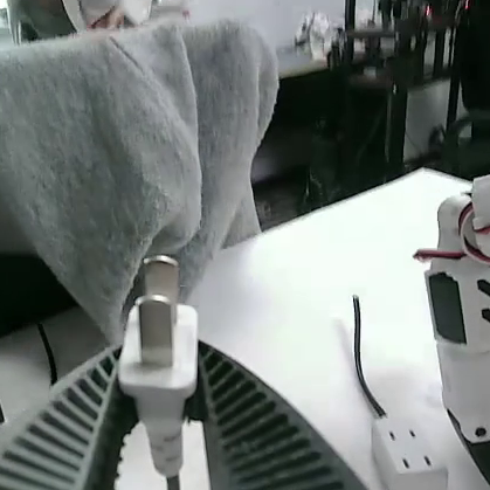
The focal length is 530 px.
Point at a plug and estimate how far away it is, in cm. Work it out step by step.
Pixel: (412, 474)
Opposite edges: (377, 470), (433, 451)
Apparent size = √((433 - 377)² + (470 - 451)²) = 59 px
Actual size ≈ 3.1 cm
Distance = focal length × actual size / apparent size = 530 × 3.1 / 59 = 27.8 cm
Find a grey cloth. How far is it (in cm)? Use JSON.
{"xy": [92, 152], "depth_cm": 36.4}
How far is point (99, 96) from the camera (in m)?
0.354
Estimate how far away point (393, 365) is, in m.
0.364
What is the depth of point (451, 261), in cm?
24.6
